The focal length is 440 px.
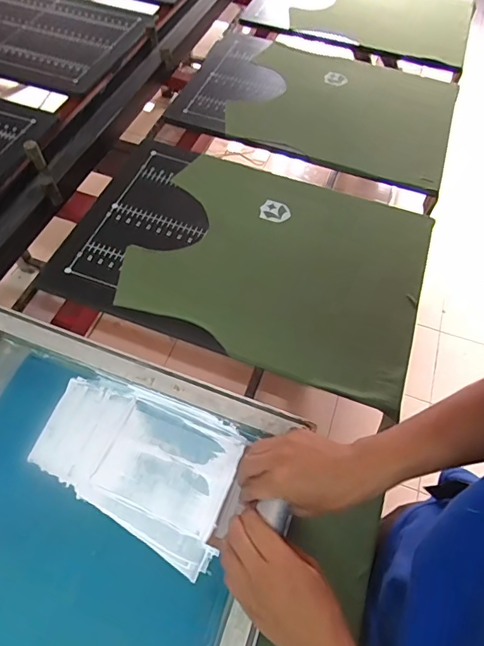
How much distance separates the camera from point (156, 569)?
524 mm

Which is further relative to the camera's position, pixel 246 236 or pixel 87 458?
pixel 246 236

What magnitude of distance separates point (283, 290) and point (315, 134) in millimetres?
463

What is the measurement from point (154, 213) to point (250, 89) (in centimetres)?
43.8

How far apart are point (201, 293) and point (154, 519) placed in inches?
13.04

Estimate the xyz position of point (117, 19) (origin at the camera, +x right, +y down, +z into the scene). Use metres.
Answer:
(-0.315, -0.766, 1.094)

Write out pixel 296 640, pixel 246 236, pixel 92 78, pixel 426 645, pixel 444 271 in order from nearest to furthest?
pixel 426 645
pixel 296 640
pixel 246 236
pixel 92 78
pixel 444 271

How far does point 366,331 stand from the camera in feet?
2.312

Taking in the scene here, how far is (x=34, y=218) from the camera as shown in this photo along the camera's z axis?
0.747 m

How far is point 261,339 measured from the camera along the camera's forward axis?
67.0 centimetres

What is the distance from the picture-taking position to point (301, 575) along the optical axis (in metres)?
0.414

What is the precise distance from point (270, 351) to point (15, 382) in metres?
0.359

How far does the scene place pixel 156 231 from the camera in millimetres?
770

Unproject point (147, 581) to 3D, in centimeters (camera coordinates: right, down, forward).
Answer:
(-10.9, 29.7, 51.9)

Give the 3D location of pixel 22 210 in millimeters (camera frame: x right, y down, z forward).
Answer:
(-374, -191, 745)

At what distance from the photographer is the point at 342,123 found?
3.471 ft

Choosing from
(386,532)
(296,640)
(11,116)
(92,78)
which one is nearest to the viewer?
(296,640)

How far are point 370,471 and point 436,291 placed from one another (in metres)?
1.373

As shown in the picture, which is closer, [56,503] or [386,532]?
[56,503]

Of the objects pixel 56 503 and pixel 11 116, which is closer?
pixel 56 503

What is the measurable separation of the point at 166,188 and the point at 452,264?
133.4 centimetres

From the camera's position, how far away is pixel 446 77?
1043mm

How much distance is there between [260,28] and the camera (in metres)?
1.175
